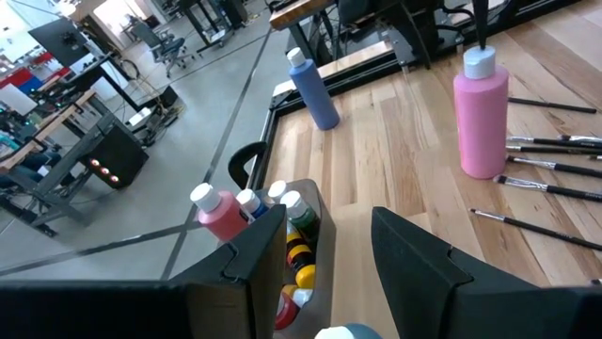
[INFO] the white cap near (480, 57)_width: 28 millimeters.
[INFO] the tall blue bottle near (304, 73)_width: 46 millimeters.
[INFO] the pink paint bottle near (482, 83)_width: 51 millimeters.
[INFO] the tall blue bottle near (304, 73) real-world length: 168 millimeters.
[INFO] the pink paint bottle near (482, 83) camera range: 304 millimeters.
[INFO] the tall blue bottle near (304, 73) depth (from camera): 547 millimeters.
